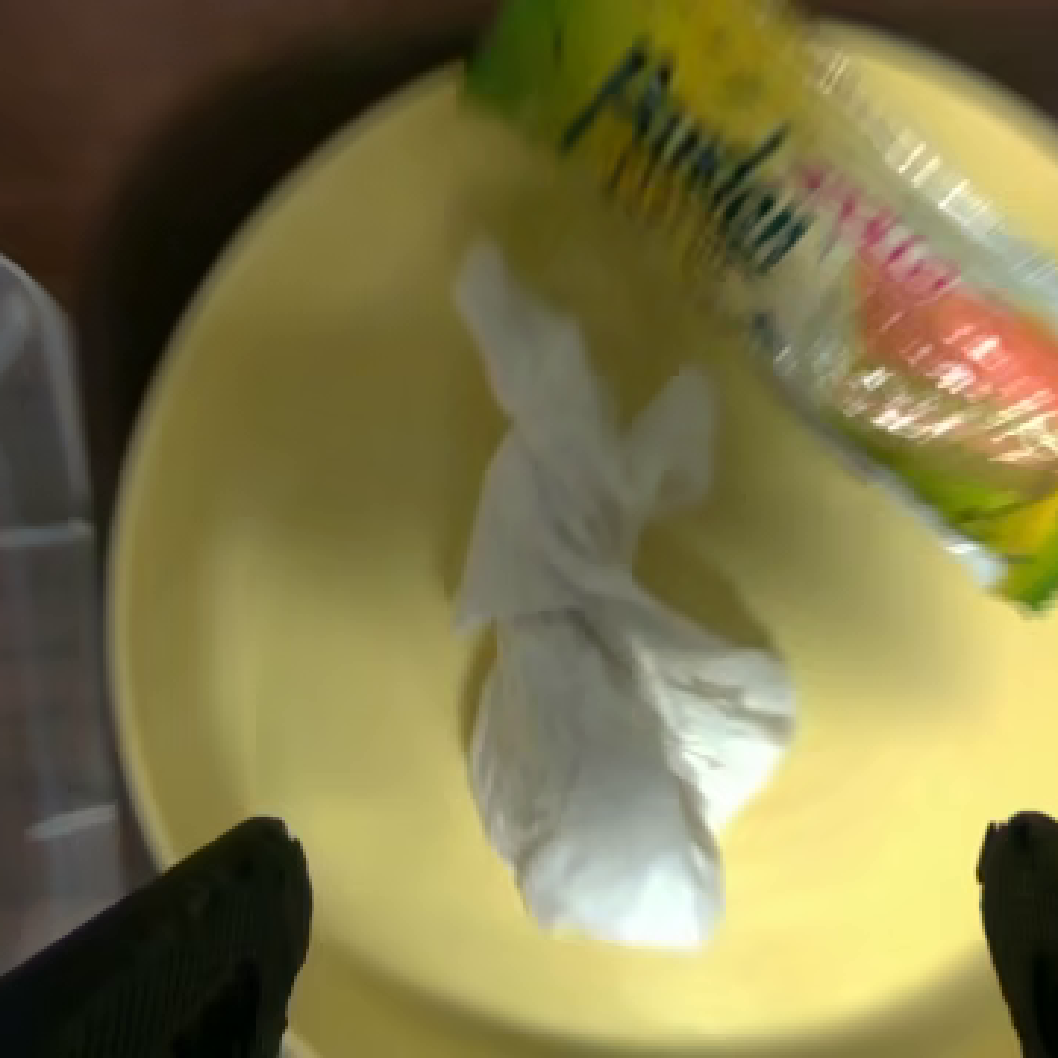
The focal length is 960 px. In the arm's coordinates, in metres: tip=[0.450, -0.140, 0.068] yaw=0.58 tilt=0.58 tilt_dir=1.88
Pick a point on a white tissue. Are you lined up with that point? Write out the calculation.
White tissue: pixel (636, 721)
Going straight down, the gripper lands at: (570, 777)
Gap right in the image ≈ 0.011 m
Gap up in the image ≈ 0.008 m
Image right, in the arm's axes = (cos(yaw), sin(yaw)) = (cos(0.58), sin(0.58)) = (0.836, 0.548)
Image up, in the arm's axes = (-sin(yaw), cos(yaw)) = (-0.548, 0.836)
Move = gap right × image right + gap up × image up = 0.011 × (0.836, 0.548) + 0.008 × (-0.548, 0.836) = (0.005, 0.013) m
New position = tip + move = (0.450, -0.140) + (0.005, 0.013) = (0.455, -0.127) m
Distance to move = √(0.005² + 0.013²) = 0.014 m
Lined up (within 0.02 m)? 0.014 < 0.02, so yes
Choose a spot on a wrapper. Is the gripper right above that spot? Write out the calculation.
Wrapper: pixel (1021, 407)
Going straight down, the gripper lands at: (570, 777)
Gap right in the image ≈ 0.075 m
Gap up in the image ≈ 0.062 m
Image right, in the arm's axes = (cos(yaw), sin(yaw)) = (cos(0.58), sin(0.58)) = (0.836, 0.548)
Image up, in the arm's axes = (-sin(yaw), cos(yaw)) = (-0.548, 0.836)
Move = gap right × image right + gap up × image up = 0.075 × (0.836, 0.548) + 0.062 × (-0.548, 0.836) = (0.029, 0.093) m
New position = tip + move = (0.450, -0.140) + (0.029, 0.093) = (0.479, -0.047) m
Distance to move = √(0.029² + 0.093²) = 0.097 m
Lined up (within 0.02 m)? 0.097 ≥ 0.02, so no
